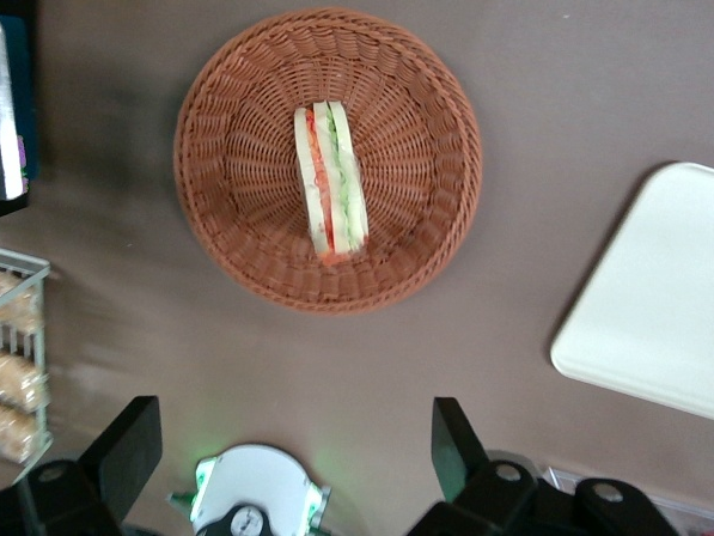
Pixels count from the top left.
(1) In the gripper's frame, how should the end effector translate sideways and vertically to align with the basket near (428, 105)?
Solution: Right: 10.1 cm; up: 14.4 cm.
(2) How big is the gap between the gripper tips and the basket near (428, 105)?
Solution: 34.3 cm.
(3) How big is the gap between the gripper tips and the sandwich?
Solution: 27.1 cm.
